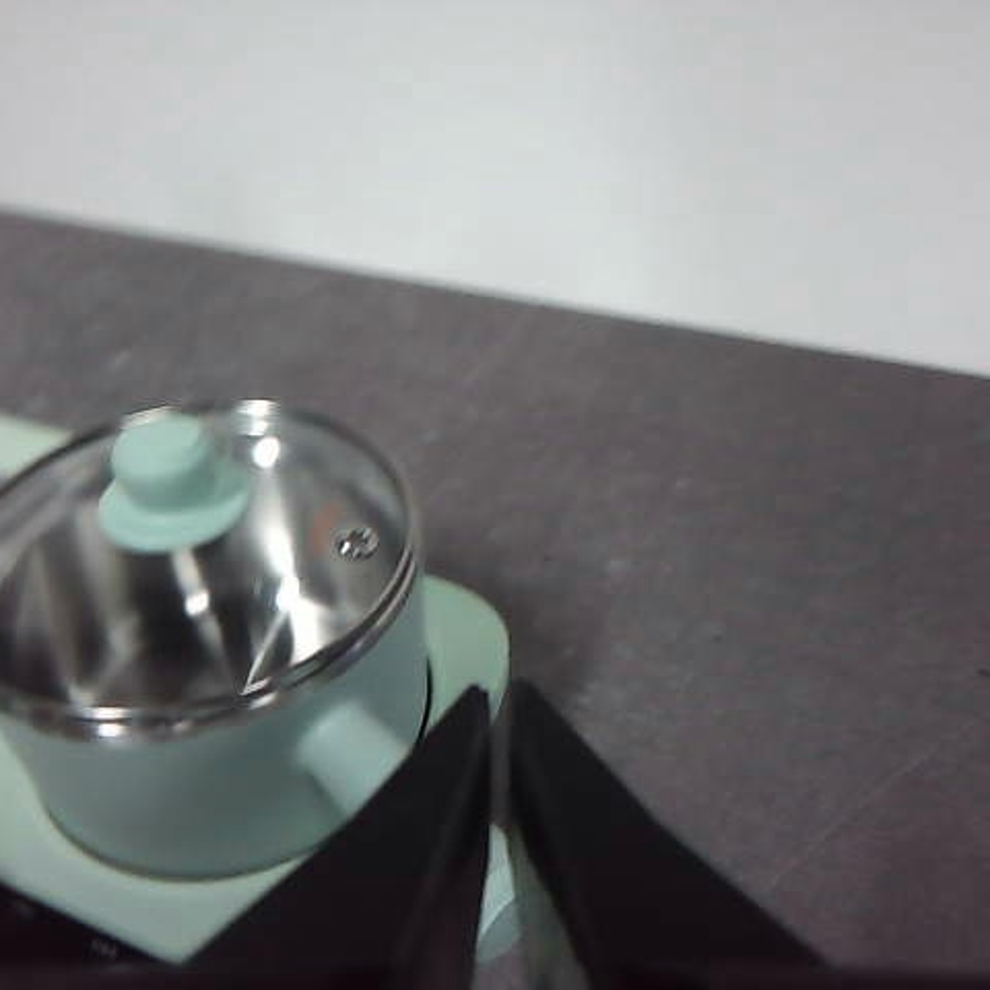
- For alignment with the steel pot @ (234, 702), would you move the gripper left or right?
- Left
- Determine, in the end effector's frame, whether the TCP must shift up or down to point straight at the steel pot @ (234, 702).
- Down
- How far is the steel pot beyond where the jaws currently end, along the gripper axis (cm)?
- 12.6 cm
